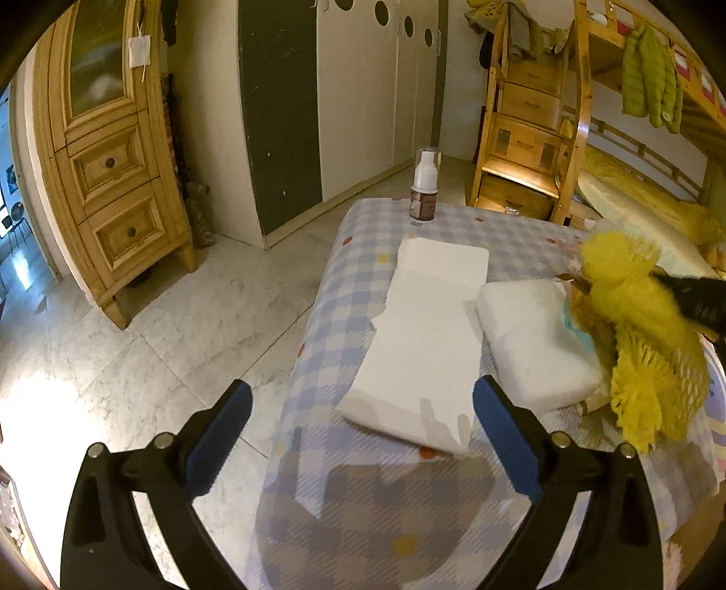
Which is nearer in depth, point x=189, y=195 or point x=204, y=476?
Answer: point x=204, y=476
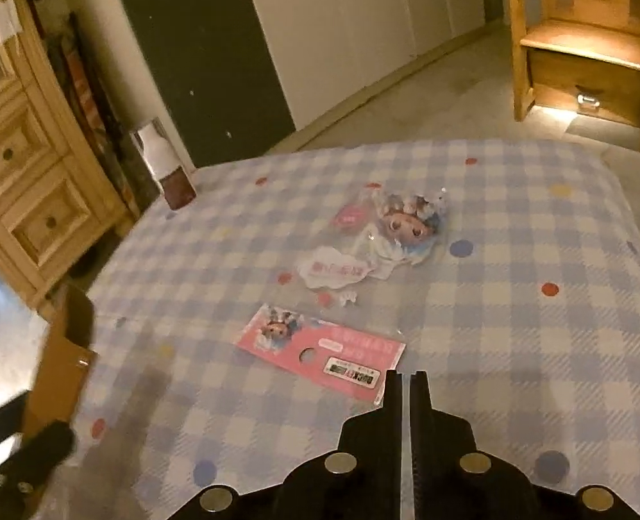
Which is nearer in depth, point x=85, y=366 or point x=387, y=127?
Answer: point x=85, y=366
